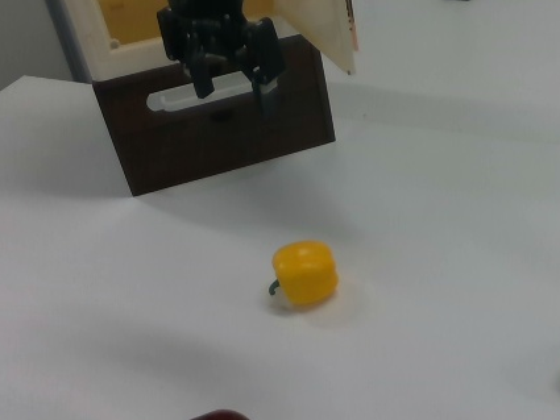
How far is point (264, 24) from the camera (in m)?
0.784
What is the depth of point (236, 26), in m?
0.792
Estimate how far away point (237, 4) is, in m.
0.791
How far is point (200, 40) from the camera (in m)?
0.828
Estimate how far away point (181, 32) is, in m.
0.865
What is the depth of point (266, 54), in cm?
79.0
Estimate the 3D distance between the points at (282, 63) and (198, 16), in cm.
9.5
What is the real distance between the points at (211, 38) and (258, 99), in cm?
7.8
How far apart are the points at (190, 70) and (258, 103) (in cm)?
9.6
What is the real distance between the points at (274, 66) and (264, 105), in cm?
5.2
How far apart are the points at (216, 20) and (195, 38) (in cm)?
3.7
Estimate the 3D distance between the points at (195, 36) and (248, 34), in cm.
7.0
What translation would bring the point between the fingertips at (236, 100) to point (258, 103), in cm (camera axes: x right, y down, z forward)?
3.0, 0.6, -3.9
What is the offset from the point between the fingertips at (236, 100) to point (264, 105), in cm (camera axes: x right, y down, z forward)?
3.5, 0.8, -3.5
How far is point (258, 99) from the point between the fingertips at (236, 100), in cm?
5.2
